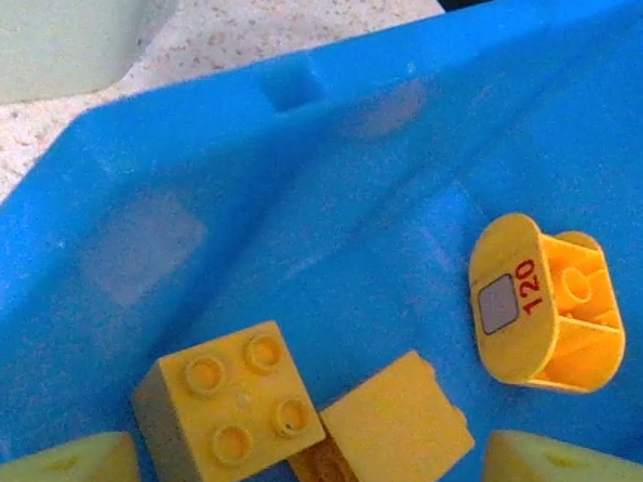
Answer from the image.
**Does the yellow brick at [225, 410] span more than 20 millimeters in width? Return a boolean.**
true

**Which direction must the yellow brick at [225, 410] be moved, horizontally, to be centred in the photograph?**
right

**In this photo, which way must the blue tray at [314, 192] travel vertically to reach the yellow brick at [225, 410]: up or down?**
down

